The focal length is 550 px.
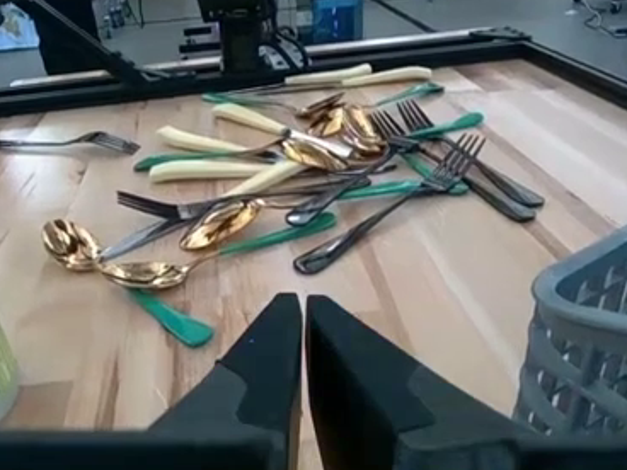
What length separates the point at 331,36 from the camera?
2675 millimetres

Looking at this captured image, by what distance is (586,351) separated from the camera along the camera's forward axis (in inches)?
4.97

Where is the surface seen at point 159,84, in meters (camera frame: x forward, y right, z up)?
(0.693, -0.198, 0.194)

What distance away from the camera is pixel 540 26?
3520 millimetres

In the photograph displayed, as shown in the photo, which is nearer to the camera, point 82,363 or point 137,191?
point 82,363

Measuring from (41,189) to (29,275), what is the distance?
0.14m

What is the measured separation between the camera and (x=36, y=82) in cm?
75.0

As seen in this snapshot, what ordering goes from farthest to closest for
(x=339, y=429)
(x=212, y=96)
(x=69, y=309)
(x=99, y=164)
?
(x=212, y=96), (x=99, y=164), (x=69, y=309), (x=339, y=429)

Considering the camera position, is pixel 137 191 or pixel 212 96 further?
pixel 212 96

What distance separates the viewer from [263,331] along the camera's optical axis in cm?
8.5

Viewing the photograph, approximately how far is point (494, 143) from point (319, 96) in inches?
8.84

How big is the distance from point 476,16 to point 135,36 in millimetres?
2256

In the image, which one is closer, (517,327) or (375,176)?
(517,327)

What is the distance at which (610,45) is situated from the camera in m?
3.16

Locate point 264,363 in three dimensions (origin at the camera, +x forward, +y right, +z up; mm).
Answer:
(74, -7, -17)

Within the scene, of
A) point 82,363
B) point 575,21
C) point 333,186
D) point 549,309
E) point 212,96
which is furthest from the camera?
point 575,21

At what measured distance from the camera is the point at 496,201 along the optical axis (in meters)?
0.43

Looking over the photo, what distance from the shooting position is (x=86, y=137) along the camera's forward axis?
0.57 metres

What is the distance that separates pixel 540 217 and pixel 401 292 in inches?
5.41

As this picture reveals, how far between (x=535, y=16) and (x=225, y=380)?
422.3cm

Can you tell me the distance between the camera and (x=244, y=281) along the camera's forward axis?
35.8 cm

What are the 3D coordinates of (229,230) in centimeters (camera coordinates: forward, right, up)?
(39.5, -6.1, 0.3)

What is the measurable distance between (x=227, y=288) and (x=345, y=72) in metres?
0.43
